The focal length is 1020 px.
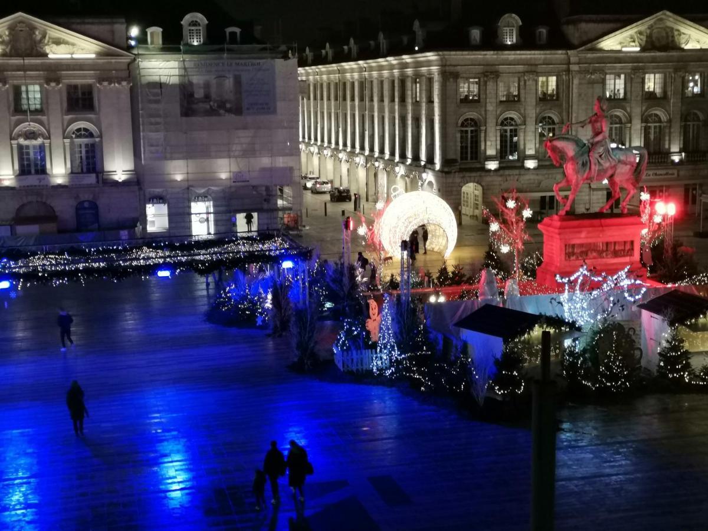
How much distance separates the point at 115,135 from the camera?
52844 mm

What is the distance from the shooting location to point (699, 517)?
657 inches

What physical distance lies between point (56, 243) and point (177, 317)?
20.3 feet

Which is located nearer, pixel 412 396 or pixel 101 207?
pixel 412 396

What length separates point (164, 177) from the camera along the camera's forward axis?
173 ft

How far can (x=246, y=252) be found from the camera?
107 ft

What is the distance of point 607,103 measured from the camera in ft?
193

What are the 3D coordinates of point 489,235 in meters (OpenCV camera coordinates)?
(6.69, -1.46, 50.16)

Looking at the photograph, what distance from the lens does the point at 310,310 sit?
27.7m

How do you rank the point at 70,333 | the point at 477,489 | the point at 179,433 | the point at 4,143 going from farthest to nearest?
the point at 4,143, the point at 70,333, the point at 179,433, the point at 477,489

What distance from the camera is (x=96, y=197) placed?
52.9 m

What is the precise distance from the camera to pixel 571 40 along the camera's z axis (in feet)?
192

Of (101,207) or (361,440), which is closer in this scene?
(361,440)

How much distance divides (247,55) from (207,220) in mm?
8811

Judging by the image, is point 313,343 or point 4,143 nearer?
point 313,343

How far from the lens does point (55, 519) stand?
17.0 metres

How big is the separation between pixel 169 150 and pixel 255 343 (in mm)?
24849

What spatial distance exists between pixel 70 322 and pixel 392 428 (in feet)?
38.1

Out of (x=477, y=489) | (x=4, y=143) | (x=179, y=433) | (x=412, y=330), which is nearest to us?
(x=477, y=489)

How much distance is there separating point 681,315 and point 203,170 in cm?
3323

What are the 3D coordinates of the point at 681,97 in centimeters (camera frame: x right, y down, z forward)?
(1939, -995, 6047)

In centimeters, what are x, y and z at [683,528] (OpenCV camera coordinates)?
(525, 420, 1627)

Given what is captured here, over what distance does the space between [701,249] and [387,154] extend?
2548 centimetres
